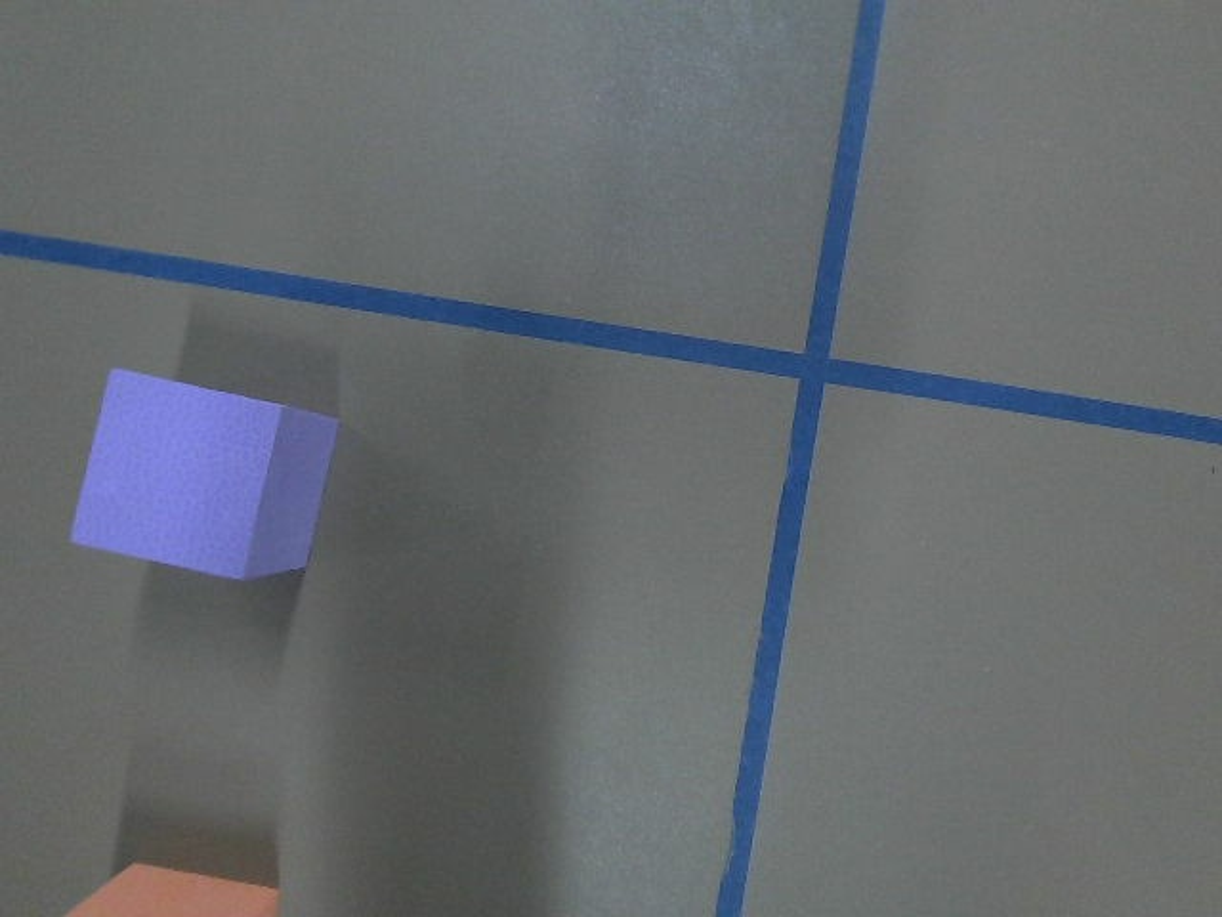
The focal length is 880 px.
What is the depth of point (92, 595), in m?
0.35
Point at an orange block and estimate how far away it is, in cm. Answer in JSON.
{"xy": [142, 889], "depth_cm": 33.2}
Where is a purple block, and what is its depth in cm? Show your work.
Location: (205, 478)
Opposite edges: (93, 454), (320, 506)
Size in pixels = sqrt((320 - 93)^2 + (506 - 454)^2) = 233 px
Real size ≈ 8.0 cm
Distance from the camera = focal length * real size / size in pixels = 880 * 8.0 / 233 = 30.2 cm
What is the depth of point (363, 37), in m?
0.36
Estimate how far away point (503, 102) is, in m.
0.36
